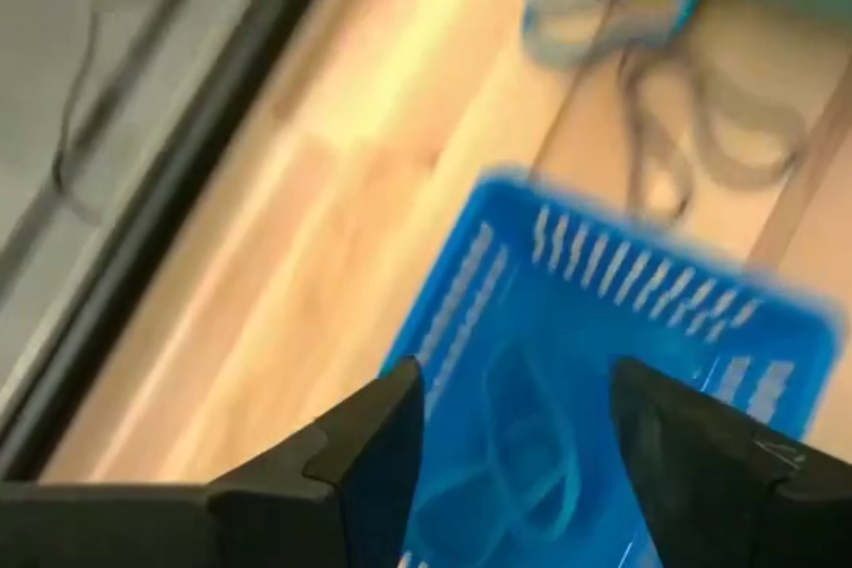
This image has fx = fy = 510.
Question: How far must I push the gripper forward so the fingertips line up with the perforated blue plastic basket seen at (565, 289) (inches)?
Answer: 3.8 inches.

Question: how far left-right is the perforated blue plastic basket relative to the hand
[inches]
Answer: Right by 1.0 inches.

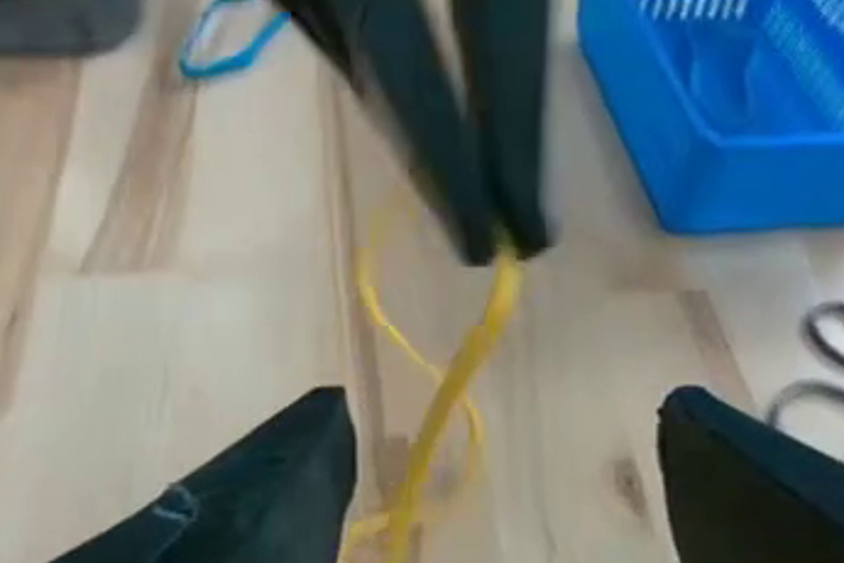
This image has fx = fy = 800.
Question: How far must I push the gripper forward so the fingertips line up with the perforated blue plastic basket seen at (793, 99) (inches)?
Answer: 10.0 inches.

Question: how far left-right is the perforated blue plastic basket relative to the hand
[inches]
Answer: Right by 5.5 inches.

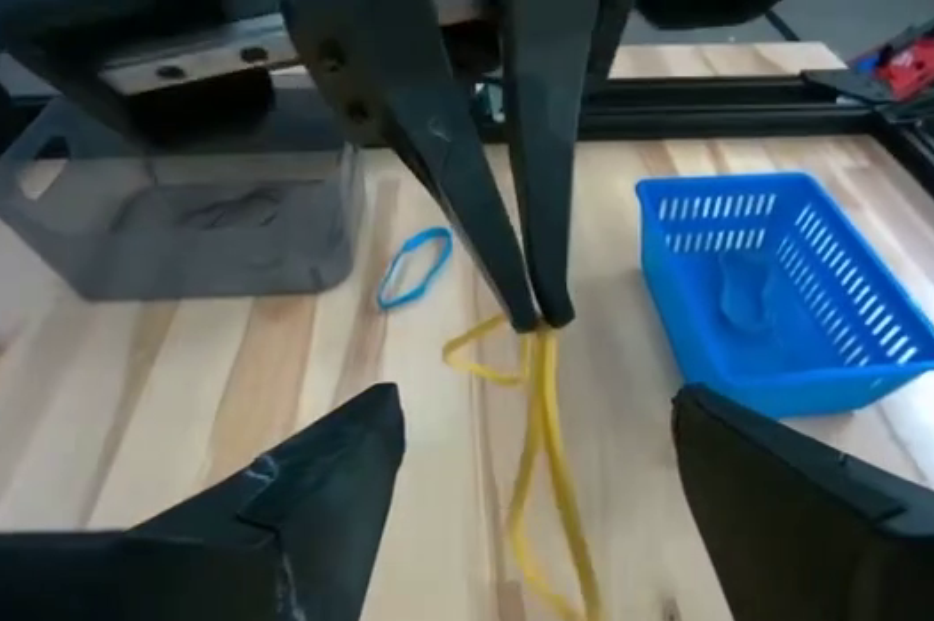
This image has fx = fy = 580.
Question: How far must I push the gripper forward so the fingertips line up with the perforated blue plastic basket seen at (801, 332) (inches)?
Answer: 8.6 inches.

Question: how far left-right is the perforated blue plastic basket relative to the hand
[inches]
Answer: Right by 6.7 inches.

